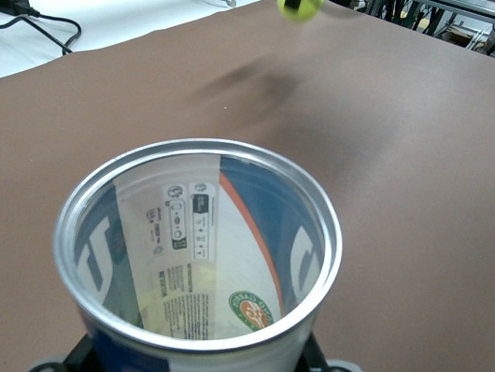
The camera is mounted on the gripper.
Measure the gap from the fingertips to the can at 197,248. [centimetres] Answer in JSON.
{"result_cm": 5}

